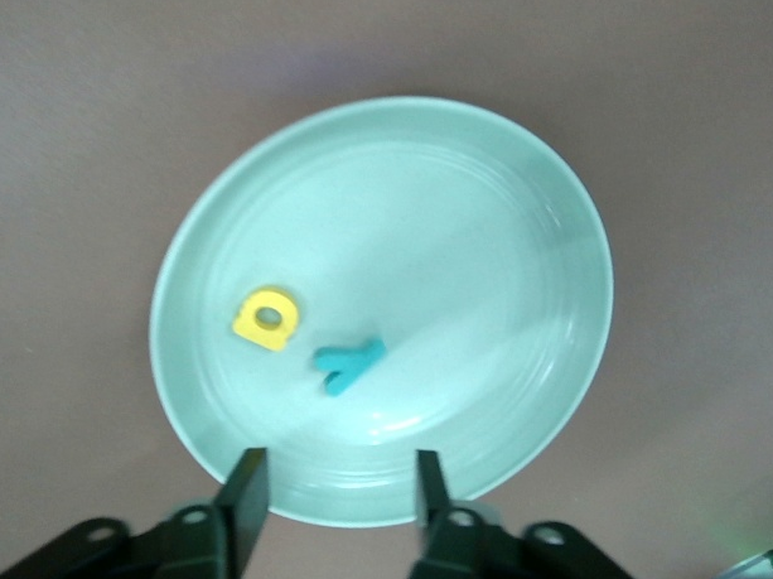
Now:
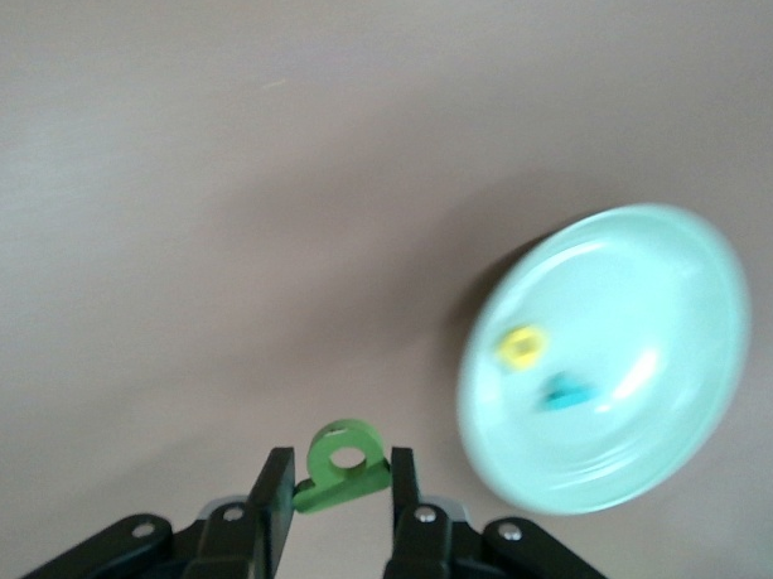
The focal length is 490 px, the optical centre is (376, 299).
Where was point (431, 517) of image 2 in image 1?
on the gripper
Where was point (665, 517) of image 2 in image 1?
[544, 509]
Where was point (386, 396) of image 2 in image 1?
[95, 386]
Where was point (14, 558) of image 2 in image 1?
out of view
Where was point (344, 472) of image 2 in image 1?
moved
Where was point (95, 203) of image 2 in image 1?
out of view
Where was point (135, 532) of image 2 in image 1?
on the gripper
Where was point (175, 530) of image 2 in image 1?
on the gripper
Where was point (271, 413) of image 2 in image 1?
out of view
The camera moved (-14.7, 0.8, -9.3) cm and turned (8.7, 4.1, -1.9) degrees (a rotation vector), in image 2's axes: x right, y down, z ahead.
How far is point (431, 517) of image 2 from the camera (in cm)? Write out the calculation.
Match in image 1: it moves with the camera, so can't triangulate
Depth ≈ 11.5 cm
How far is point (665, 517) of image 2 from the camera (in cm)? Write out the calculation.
Match in image 1: (544, 509)
Lens distortion: small
With the camera's turn undone = (544, 509) rotated by (-8.7, -4.1, 1.9) degrees = (509, 603)
Parallax in x = 509 - 665 = -156 px
Pixels from centre = 509 - 376 = 133 px
Depth = (focal length × move right - pixels from centre × move ahead) / parallax = (490 × (-14.7) - 133 × (-9.3)) / (-156) = (-7203 - (-1236.9)) / (-156) = -5966.1 / (-156) = 38.2 cm
